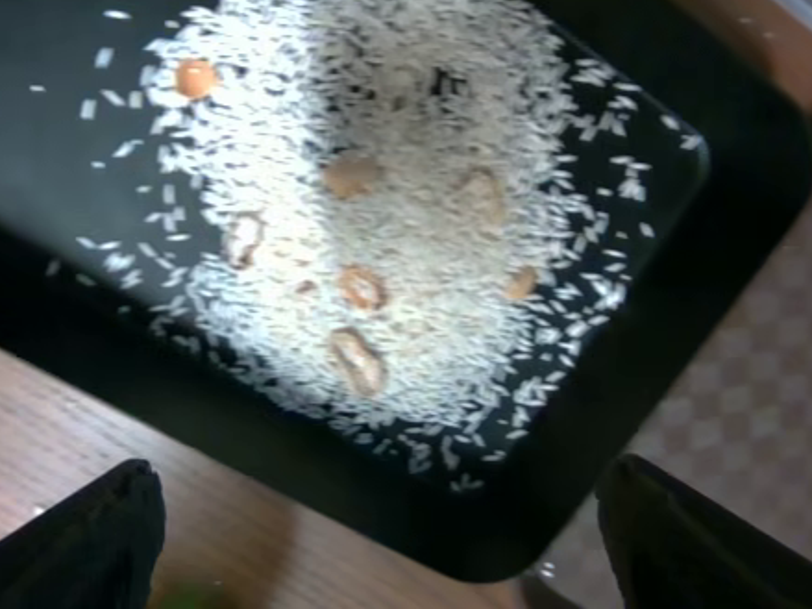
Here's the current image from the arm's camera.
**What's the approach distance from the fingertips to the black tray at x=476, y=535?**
Roughly 8.8 centimetres.

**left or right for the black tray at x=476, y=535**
It's right for the black tray at x=476, y=535.

